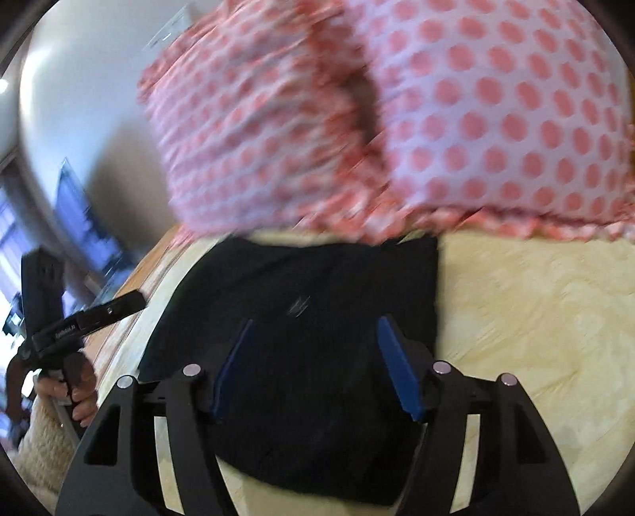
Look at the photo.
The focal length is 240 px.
the spot at (377, 147) observed depth (centimeters) = 32.0
the spot at (353, 346) observed depth (centimeters) = 16.3
the spot at (398, 419) observed depth (centimeters) = 11.9
the spot at (353, 281) observed depth (centimeters) = 20.5
